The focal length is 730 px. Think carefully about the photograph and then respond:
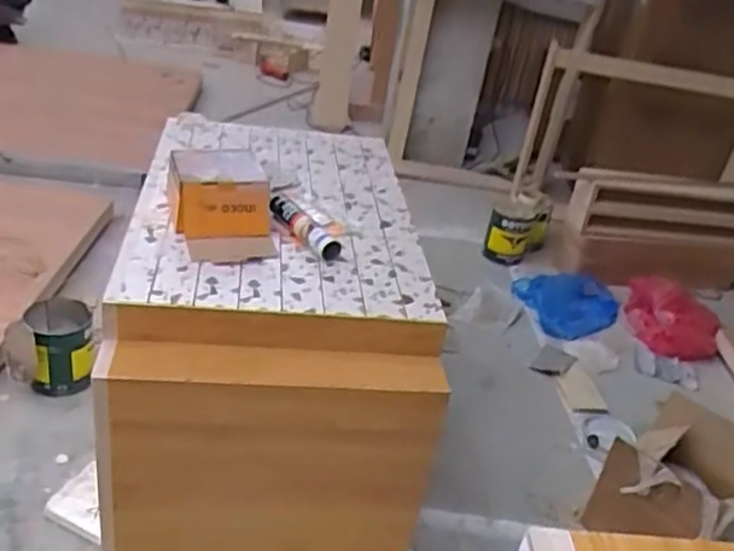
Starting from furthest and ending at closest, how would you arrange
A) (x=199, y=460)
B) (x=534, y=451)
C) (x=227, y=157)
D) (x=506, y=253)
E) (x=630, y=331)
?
(x=506, y=253) → (x=630, y=331) → (x=534, y=451) → (x=227, y=157) → (x=199, y=460)

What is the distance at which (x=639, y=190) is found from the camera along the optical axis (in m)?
2.534

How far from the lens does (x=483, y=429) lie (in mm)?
2098

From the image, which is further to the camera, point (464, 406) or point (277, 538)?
point (464, 406)

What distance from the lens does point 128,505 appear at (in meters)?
1.311

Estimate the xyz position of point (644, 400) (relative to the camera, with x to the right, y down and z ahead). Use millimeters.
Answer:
(851, 384, 2235)

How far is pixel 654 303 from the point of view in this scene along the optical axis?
7.921 ft

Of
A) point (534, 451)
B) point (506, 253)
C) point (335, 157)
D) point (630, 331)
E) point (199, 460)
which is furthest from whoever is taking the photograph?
point (506, 253)

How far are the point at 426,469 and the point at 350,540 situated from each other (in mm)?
219

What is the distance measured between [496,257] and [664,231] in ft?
1.955

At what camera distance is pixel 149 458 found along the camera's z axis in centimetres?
126.0

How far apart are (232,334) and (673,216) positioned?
188.2 centimetres

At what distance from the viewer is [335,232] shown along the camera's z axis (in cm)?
152.4

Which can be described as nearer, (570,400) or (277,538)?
(277,538)

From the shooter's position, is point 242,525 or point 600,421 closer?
point 242,525

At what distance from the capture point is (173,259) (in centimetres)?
135.3

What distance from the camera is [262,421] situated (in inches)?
48.26

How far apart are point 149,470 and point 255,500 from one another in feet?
0.657

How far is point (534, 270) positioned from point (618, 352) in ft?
1.494

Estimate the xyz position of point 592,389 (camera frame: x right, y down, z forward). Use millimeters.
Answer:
(647, 328, 2091)

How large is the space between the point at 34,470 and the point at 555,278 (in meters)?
1.761

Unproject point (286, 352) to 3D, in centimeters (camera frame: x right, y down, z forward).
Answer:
(-14.1, 13.5, 128.2)

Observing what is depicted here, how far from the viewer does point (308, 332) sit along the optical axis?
128.5 centimetres
